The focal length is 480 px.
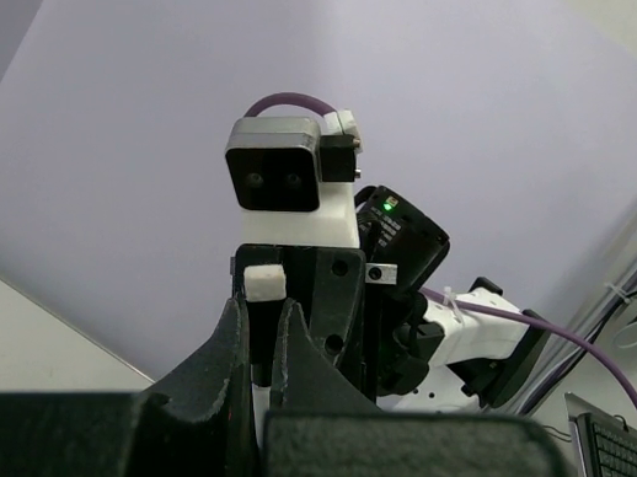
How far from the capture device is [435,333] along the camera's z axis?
37.5 cm

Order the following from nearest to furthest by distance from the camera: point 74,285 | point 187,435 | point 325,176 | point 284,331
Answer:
point 187,435, point 284,331, point 325,176, point 74,285

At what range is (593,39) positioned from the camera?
0.76 m

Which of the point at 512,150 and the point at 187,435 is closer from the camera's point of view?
the point at 187,435

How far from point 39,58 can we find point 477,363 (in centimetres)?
80.5

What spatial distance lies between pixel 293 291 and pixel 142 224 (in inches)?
25.76

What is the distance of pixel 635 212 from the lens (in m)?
0.80

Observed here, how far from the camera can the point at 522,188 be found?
79.3 cm

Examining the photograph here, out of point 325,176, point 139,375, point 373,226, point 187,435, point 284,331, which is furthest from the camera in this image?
point 139,375

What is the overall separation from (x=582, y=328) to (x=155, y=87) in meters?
0.79

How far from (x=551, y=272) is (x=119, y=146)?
0.75 meters

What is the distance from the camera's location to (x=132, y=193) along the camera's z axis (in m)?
0.80

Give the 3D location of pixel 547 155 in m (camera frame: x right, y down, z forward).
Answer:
(0.363, -0.131, 0.786)

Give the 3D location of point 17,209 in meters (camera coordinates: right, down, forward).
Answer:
(-0.523, -0.051, 0.805)

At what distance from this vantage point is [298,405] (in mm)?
74

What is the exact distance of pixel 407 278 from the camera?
0.30 m

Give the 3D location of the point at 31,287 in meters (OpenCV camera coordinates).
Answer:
(-0.511, 0.086, 0.821)

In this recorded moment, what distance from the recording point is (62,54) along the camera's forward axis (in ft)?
2.53

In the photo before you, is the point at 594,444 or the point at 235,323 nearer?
the point at 235,323

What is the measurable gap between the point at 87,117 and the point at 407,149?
0.53 metres

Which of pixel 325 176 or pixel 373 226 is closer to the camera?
pixel 325 176

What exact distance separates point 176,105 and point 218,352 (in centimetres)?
75.1

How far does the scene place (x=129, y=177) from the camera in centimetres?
79.5
